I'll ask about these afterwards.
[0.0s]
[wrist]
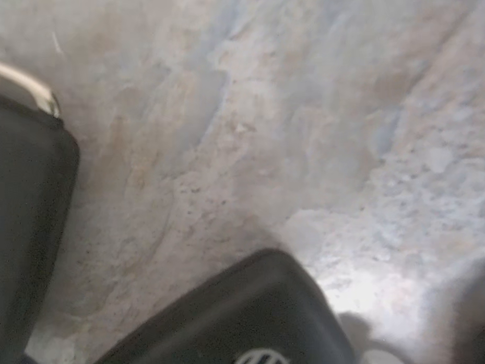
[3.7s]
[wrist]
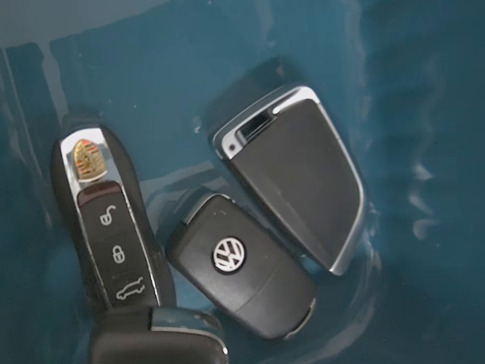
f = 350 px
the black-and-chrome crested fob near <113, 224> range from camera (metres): 0.11
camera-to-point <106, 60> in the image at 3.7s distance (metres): 0.11
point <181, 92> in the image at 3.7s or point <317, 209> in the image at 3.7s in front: point <181, 92> in the image at 3.7s
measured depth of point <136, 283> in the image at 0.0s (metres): 0.08
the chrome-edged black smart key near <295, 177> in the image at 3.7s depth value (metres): 0.14
